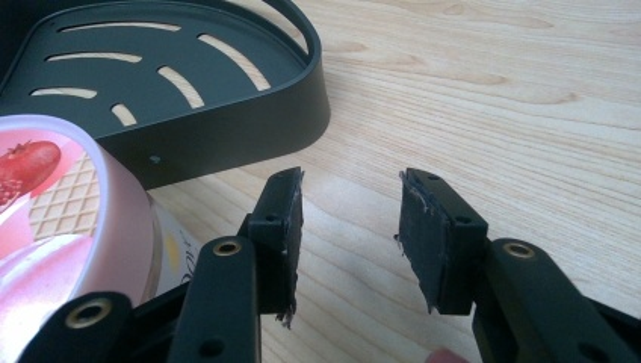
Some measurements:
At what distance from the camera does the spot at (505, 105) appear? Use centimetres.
16.7

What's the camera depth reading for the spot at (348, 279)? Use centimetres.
13.0

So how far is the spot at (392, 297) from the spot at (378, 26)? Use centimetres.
17.5

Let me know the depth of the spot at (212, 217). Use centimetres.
15.4

